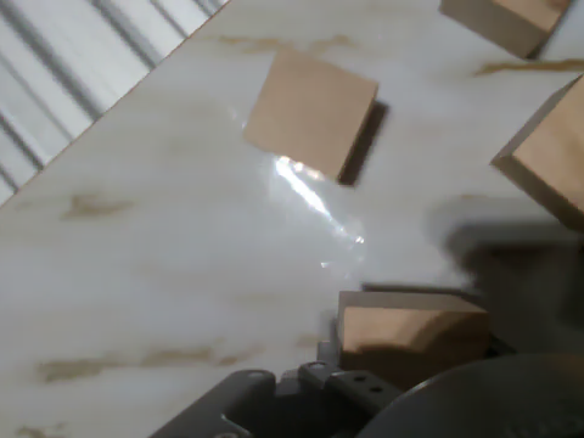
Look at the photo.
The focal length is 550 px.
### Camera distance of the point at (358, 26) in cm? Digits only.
29.3

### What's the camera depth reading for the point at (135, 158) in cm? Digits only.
31.2

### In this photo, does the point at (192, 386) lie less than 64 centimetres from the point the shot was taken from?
Yes.

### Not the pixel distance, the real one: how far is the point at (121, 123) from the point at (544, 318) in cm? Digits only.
25.2

